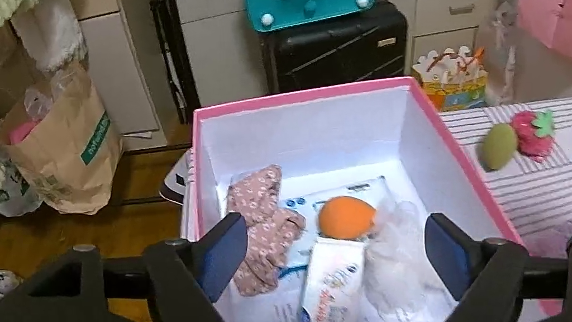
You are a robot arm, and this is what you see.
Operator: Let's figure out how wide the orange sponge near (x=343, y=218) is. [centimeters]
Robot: The orange sponge near (x=343, y=218): about 4.5 cm.
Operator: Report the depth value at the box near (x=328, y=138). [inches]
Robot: Looks like 15.6 in.
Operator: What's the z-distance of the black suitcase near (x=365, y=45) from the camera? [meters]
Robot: Roughly 0.965 m from the viewpoint.
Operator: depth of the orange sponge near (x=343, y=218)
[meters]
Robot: I'd say 0.332 m.
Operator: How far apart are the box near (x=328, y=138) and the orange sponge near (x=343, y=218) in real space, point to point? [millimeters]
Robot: I get 90 mm.
